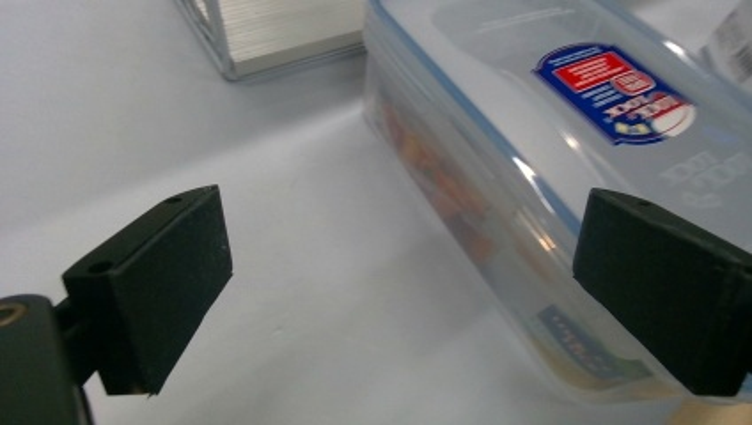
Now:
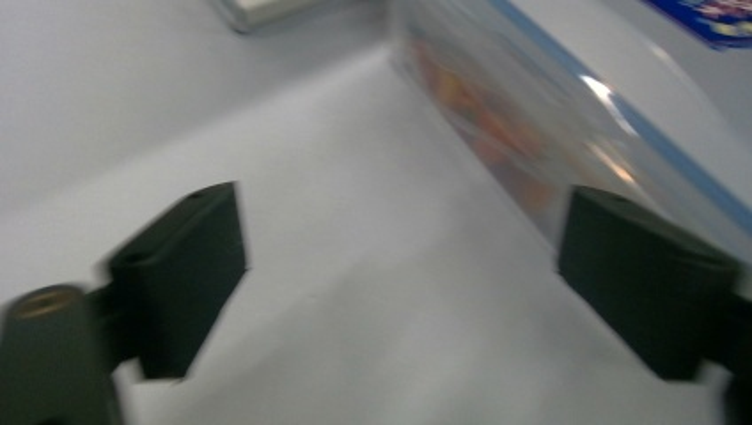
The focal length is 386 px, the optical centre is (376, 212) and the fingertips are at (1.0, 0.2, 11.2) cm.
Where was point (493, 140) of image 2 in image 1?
[447, 198]
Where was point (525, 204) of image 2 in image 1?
[473, 255]
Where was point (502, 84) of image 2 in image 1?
[454, 154]
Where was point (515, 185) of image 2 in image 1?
[464, 237]
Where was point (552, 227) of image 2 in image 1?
[496, 279]
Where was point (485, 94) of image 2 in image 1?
[440, 159]
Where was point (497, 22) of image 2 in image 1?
[449, 105]
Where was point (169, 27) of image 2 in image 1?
[162, 69]
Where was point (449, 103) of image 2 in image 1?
[412, 161]
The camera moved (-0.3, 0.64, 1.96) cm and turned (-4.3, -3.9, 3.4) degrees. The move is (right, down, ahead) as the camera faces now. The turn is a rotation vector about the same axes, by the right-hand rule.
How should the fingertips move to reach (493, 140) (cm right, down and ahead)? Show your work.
Match in image 1: (447, 198)
Lens distortion: small
Without the rotation = (447, 198) rotated by (4.3, 3.9, -3.4) degrees = (473, 163)
Shift in y = 163 - 140 = 23 px
Pixels from centre = 163 - 212 = -49 px
Depth = (focal length * move down - pixels from centre * move ahead) / shift = (386 * 0.64 - (-49) * 1.96) / 23 = (247.04 - (-96.04)) / 23 = 343.08 / 23 = 14.9 cm
Right of the camera = (x - centre x) * depth / focal length = (493 - 376) * 14.9 / 386 = 4.5 cm
Down from the camera = (y - centre y) * depth / focal length = (140 - 212) * 14.9 / 386 = -2.8 cm
Offset = (right, down, depth) - fingertips = (4.5, -2.8, 14.9) - (1.0, 0.2, 11.2) = (3.5, -3.0, 3.7) cm
Between the fingers? no
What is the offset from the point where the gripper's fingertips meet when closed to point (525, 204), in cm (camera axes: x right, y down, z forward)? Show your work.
Match in image 1: (473, 255)
Lens distortion: small
Without the rotation = (473, 255) rotated by (4.3, 3.9, -3.4) degrees = (502, 220)
Shift in x = 502 - 525 = -23 px
Pixels from centre = 502 - 376 = 126 px
Depth = (focal length * move right - pixels from centre * move ahead) / shift = (386 * (-0.3) - 126 * 1.96) / (-23) = (-115.8 - 246.96) / (-23) = -362.76 / (-23) = 15.8 cm
Right of the camera = (x - centre x) * depth / focal length = (525 - 376) * 15.8 / 386 = 6.1 cm
Down from the camera = (y - centre y) * depth / focal length = (204 - 212) * 15.8 / 386 = -0.3 cm
Offset = (right, down, depth) - fingertips = (6.1, -0.3, 15.8) - (1.0, 0.2, 11.2) = (5.1, -0.5, 4.6) cm
Between the fingers? no
